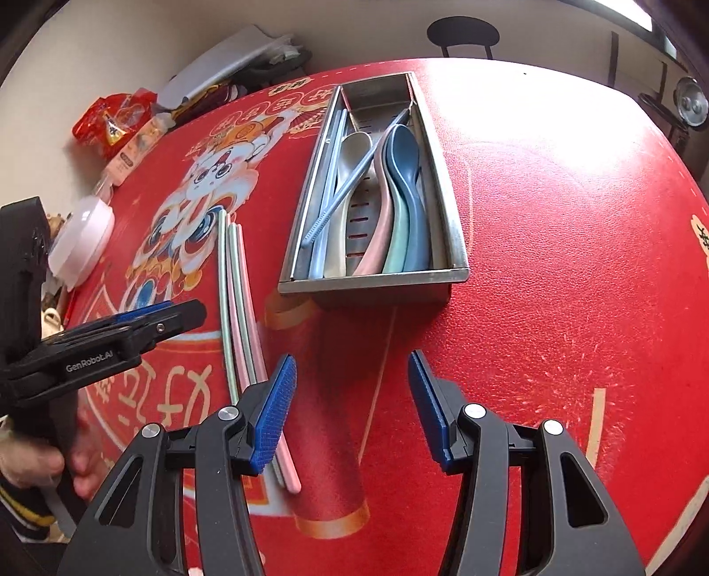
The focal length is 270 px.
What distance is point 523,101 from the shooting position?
225 mm

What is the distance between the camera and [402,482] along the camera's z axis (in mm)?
118

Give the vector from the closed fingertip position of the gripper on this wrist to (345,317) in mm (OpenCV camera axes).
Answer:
(-4, -23, 41)

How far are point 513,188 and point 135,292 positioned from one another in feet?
1.363

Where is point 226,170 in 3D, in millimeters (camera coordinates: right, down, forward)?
(-166, -168, 314)

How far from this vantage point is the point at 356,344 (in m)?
0.161

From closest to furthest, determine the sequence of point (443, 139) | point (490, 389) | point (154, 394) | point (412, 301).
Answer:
point (490, 389) → point (412, 301) → point (154, 394) → point (443, 139)

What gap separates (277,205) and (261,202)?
0.079 feet

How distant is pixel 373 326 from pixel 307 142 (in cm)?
23.8

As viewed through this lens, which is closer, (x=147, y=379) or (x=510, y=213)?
(x=510, y=213)

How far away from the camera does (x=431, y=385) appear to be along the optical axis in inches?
3.48

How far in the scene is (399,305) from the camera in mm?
162

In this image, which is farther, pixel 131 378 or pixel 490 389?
pixel 131 378

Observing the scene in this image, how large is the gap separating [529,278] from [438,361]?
0.079m

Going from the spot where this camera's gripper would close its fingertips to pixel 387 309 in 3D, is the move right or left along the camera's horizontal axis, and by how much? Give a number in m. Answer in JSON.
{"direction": "right", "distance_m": 0.022}

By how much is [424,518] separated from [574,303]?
153mm

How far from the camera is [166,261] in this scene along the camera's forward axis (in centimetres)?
26.6

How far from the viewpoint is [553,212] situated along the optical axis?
0.156 meters

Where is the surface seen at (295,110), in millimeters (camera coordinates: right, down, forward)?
(-82, -283, 345)

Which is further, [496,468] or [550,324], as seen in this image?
[550,324]

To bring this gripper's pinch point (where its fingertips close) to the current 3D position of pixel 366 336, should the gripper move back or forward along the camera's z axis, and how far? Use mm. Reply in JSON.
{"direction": "forward", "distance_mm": 32}

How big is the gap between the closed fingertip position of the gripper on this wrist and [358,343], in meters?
0.033

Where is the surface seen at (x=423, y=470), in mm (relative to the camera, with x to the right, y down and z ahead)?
(39, 91, 118)

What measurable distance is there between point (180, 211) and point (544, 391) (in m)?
0.423

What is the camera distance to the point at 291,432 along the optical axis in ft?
0.481

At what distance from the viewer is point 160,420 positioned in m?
0.176

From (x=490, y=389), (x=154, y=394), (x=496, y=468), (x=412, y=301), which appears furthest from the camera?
(x=154, y=394)
